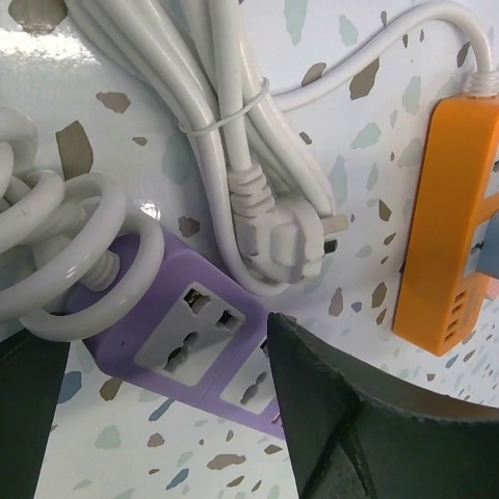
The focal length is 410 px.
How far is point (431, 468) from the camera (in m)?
0.05
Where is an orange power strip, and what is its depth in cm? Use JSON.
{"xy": [468, 177], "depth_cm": 20.8}
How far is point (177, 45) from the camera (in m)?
0.11
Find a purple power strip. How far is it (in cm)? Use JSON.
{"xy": [114, 347], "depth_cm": 12.4}
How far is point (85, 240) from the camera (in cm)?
9.5
